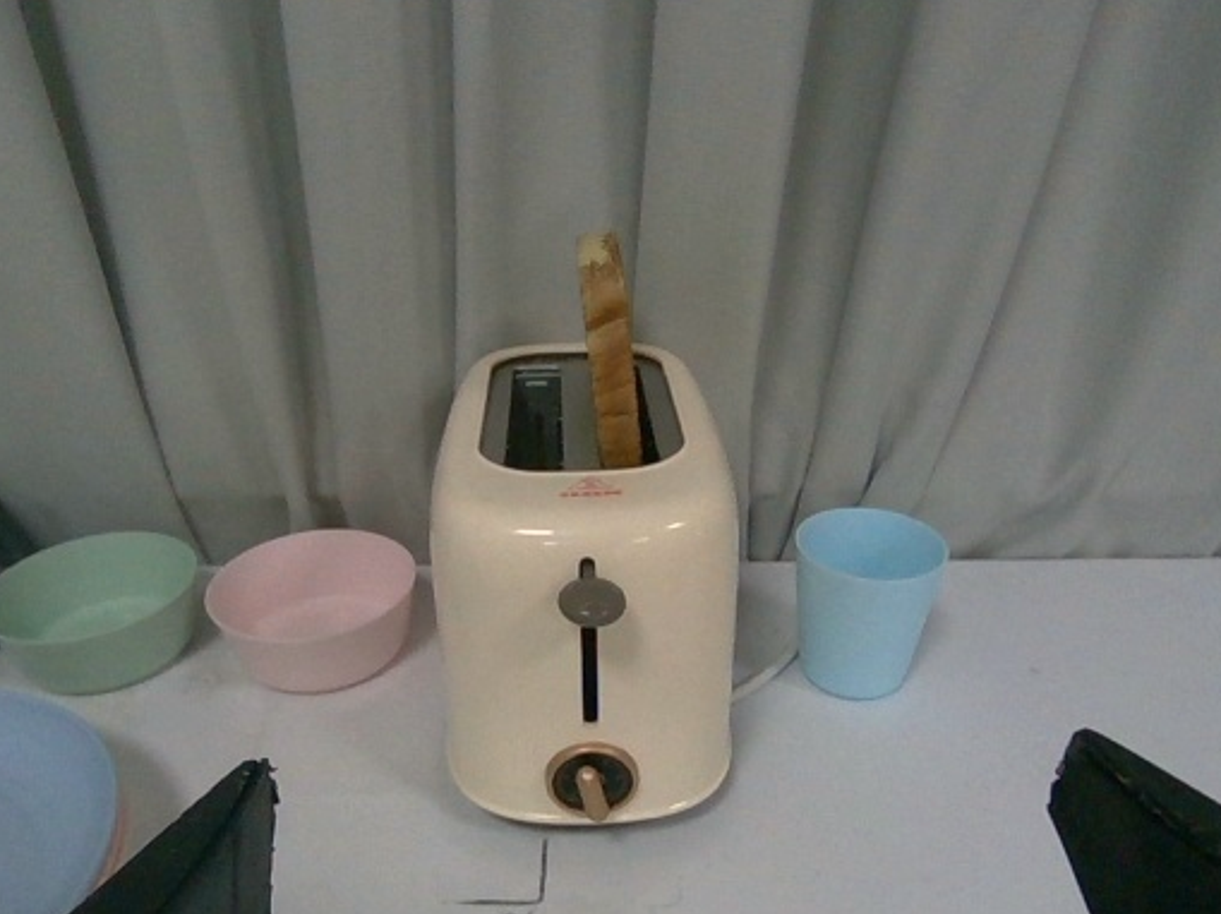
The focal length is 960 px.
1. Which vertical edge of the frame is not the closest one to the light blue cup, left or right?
left
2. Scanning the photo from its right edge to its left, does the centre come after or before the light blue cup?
after
